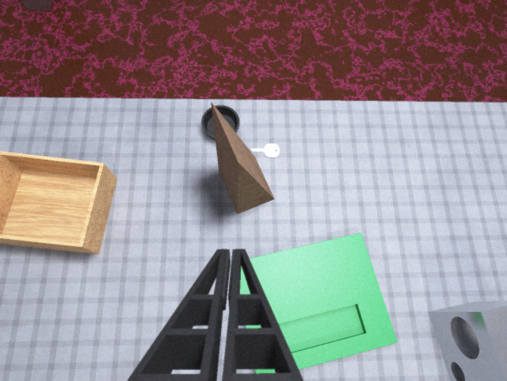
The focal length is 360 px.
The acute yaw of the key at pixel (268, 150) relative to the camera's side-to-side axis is 3°.
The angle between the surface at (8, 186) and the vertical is 0°.
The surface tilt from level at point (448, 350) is 90°.
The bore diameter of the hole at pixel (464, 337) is 0.048 m.
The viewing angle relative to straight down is 19°.
